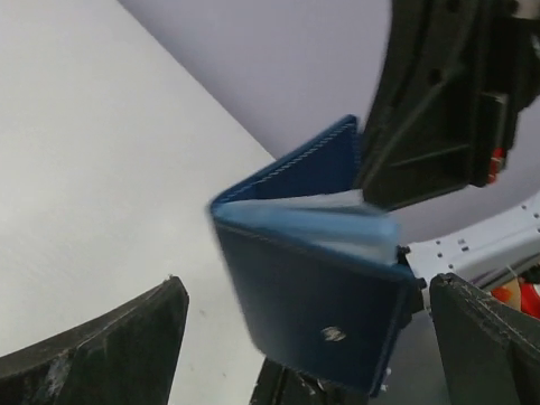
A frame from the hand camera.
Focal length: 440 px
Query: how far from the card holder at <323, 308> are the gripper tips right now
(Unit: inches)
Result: about 0.6 inches
